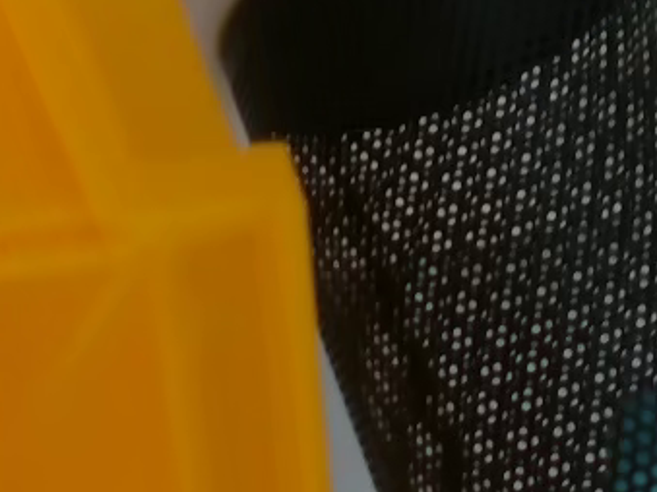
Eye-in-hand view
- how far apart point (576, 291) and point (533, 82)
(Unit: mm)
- 31 mm or so.
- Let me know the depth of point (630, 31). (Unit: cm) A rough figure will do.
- It's roughly 17 cm from the lens.
